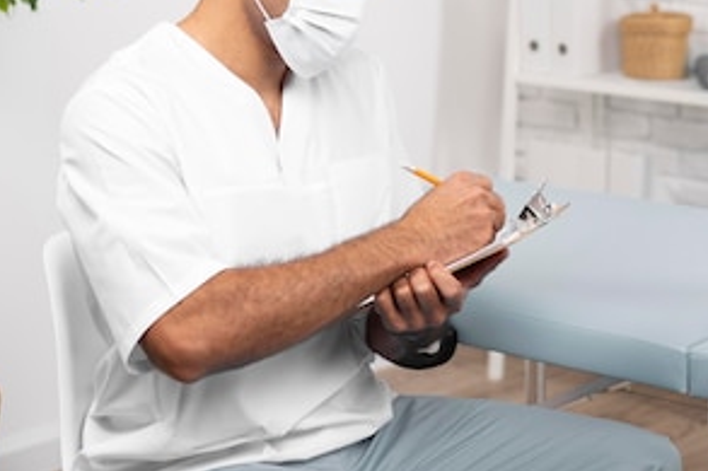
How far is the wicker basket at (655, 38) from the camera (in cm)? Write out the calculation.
Opposite edges: (653, 4), (653, 81)
Physical size: about 16.0 cm
Size in the image = 81 - 4 = 77 px
Focal length: about 1820 px
Depth = focal length * physical size / size in the image = 1820 * 16.0 / 77 = 378.2 cm
